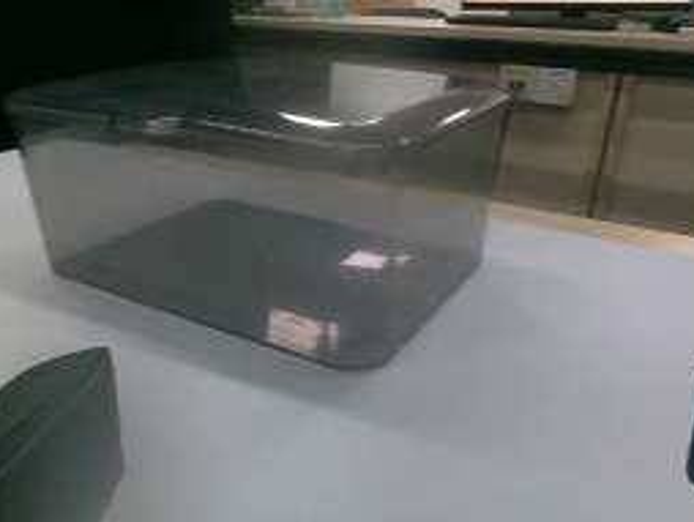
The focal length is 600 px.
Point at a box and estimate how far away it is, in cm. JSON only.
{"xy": [263, 187], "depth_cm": 24.0}
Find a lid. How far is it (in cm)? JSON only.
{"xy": [331, 107], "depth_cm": 25.5}
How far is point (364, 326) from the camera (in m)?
0.257
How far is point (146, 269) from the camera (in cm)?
30.4
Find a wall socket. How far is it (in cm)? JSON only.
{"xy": [539, 86], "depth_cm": 136.5}
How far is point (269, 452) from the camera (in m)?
0.222
